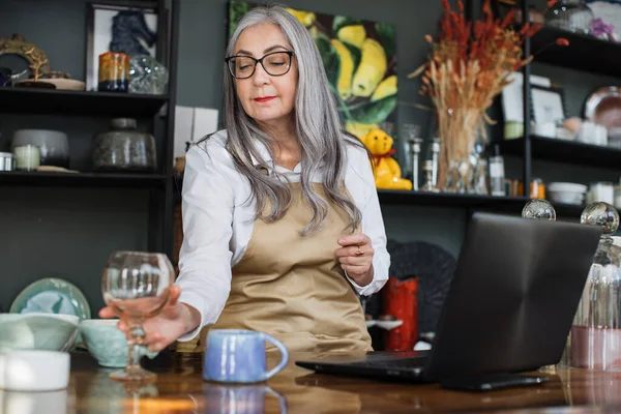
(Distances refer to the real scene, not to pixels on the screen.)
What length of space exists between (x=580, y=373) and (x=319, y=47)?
8.68 ft

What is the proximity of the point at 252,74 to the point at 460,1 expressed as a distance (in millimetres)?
2184

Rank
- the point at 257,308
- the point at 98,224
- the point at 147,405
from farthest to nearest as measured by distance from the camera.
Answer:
1. the point at 98,224
2. the point at 257,308
3. the point at 147,405

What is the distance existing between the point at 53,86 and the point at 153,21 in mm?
604

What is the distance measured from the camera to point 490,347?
3.87ft

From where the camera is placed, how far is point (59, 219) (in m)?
3.38

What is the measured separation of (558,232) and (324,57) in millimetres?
2726

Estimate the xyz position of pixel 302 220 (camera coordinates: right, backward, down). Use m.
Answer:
(-0.02, -2.09, 0.03)

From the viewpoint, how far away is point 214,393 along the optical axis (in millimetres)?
1043

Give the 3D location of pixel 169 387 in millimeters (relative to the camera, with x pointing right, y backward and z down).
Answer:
(-182, -1090, 232)

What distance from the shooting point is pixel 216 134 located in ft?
7.14

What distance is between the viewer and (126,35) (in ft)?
11.4

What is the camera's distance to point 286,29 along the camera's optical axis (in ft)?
7.07

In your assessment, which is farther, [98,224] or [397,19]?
[397,19]

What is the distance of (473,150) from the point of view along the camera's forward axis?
3840 millimetres

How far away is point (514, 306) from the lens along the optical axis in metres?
1.20

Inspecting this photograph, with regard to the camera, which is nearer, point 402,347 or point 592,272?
point 592,272

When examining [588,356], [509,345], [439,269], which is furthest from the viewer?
[439,269]

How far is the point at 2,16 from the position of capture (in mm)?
3340

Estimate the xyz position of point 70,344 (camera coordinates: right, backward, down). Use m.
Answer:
(-0.38, -1.36, 0.22)

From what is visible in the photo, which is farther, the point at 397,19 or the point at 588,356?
the point at 397,19

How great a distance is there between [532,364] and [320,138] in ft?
3.46

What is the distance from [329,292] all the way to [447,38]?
2206 mm
